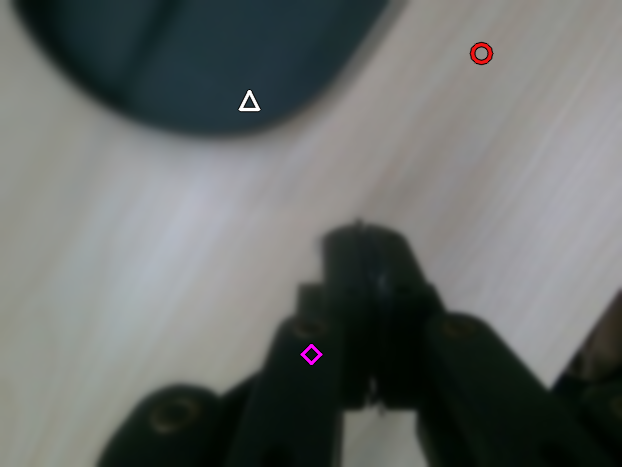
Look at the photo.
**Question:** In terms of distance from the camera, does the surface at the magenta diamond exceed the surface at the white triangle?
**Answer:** nope

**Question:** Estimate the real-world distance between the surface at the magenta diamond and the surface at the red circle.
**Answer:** roughly 195 millimeters

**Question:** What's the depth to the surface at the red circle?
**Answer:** roughly 205 millimeters

